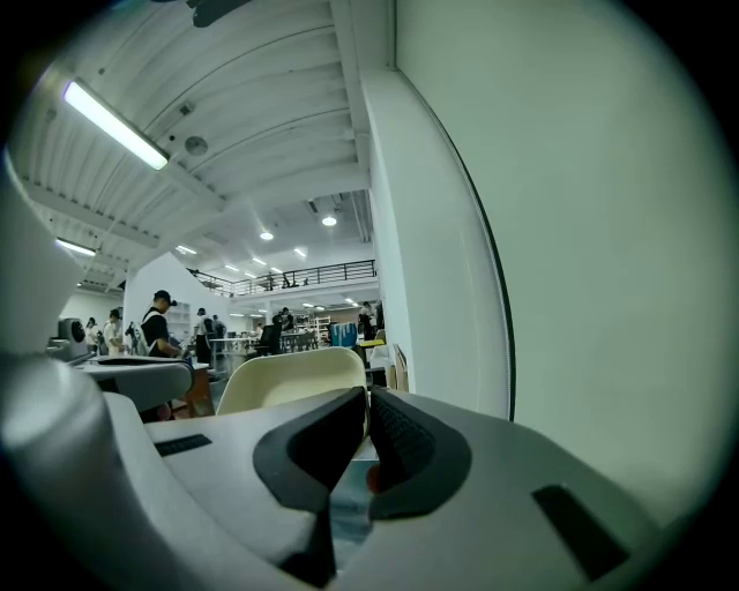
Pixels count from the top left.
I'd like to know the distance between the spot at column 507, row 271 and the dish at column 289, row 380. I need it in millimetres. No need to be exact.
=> I get 461 mm.
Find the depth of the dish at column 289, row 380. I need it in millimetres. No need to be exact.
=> That's 148 mm.
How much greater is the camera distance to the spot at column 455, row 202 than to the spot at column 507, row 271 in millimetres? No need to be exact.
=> Close to 79 mm.
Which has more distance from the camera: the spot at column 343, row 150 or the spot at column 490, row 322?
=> The spot at column 343, row 150 is further away.
